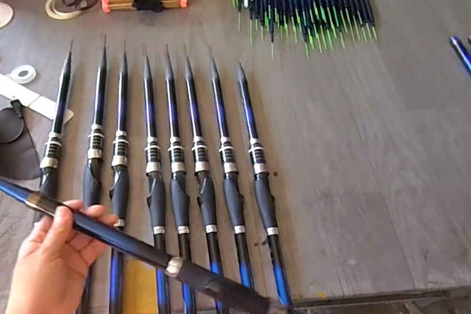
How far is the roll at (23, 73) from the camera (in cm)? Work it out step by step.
Opposite edges: (6, 75), (36, 75)
Real size ≈ 6.6 cm
Apparent size = 36 - 6 = 30 px
Focal length ≈ 340 px
Depth = focal length × real size / apparent size = 340 × 6.6 / 30 = 74.8 cm
